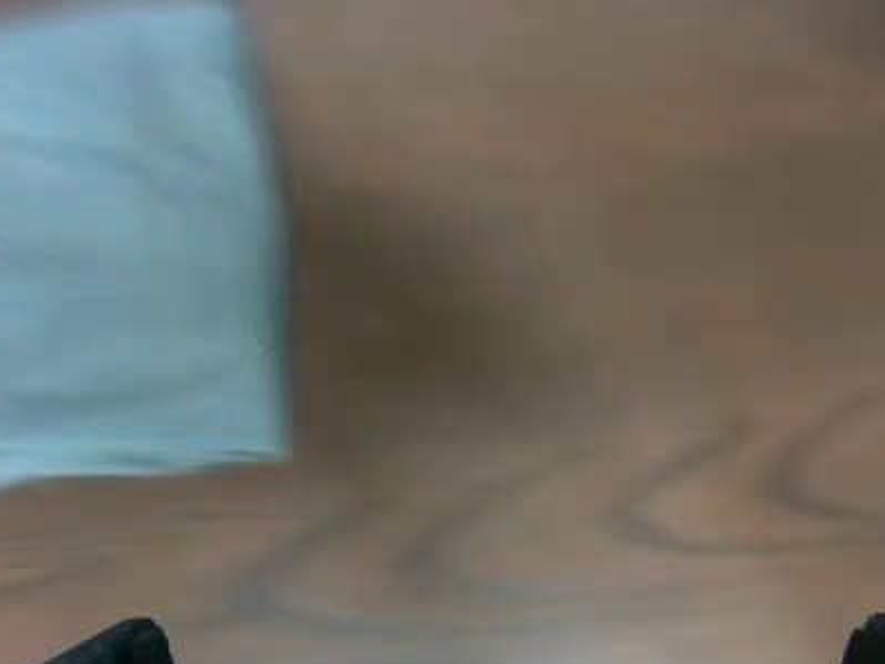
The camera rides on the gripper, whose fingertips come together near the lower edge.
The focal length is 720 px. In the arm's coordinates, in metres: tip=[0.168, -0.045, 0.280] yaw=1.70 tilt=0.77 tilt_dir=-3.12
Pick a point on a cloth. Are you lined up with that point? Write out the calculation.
Cloth: at (41, 223)
Going straight down, the gripper lands at: (448, 635)
Gap right in the image ≈ -0.226 m
Gap up in the image ≈ 0.207 m
Image right, in the arm's axes = (cos(yaw), sin(yaw)) = (cos(1.70), sin(1.70)) = (-0.129, 0.992)
Image up, in the arm's axes = (-sin(yaw), cos(yaw)) = (-0.992, -0.129)
Move = gap right × image right + gap up × image up = -0.226 × (-0.129, 0.992) + 0.207 × (-0.992, -0.129) = (-0.176, -0.251) m
Target = tip + move = (0.168, -0.045) + (-0.176, -0.251) = (-0.008, -0.296) m
Length of the move = √((-0.176)² + (-0.251)²) = 0.307 m
Lined up (within 0.02 m)? 0.307 ≥ 0.02, so no
